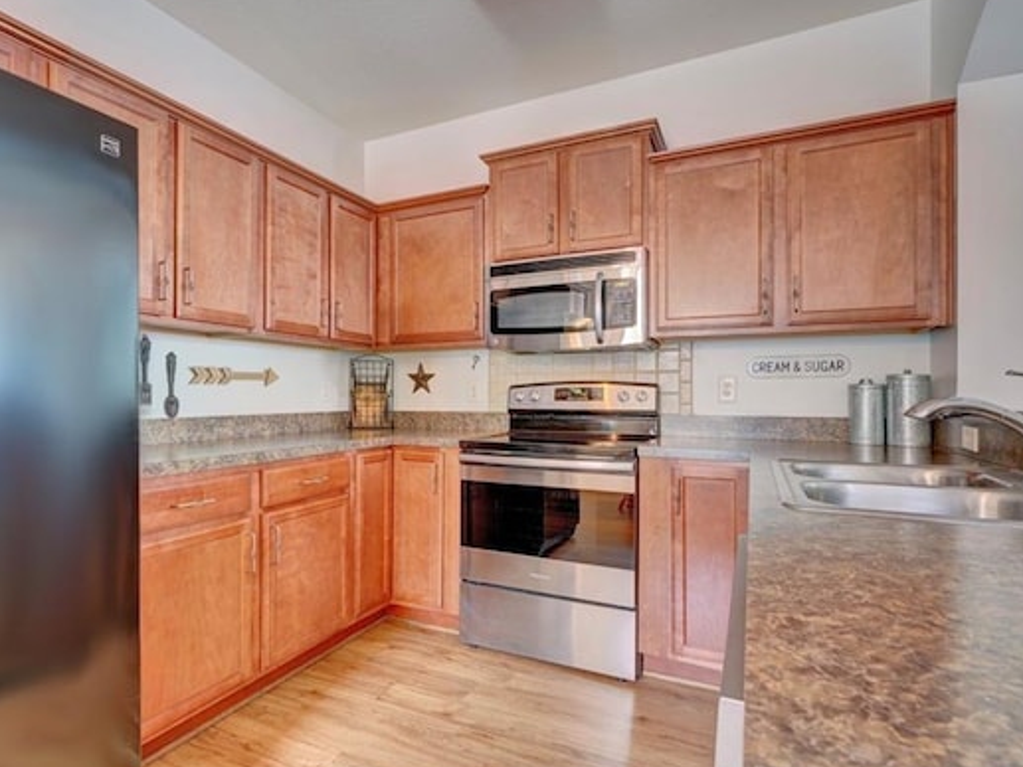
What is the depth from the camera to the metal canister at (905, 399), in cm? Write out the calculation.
Edge pixels: (908, 369), (908, 449)
Actual size across the line of sight: about 30.6 cm
Size in the image = 449 - 369 = 80 px
Focal length: about 570 px
Distance from the camera = focal length * actual size / size in the image = 570 * 30.6 / 80 = 218.0 cm
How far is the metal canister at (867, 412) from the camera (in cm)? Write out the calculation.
Edge pixels: (867, 378), (867, 446)
Actual size across the line of sight: about 27.0 cm
Size in the image = 446 - 378 = 68 px
Distance from the camera = focal length * actual size / size in the image = 570 * 27.0 / 68 = 226.3 cm
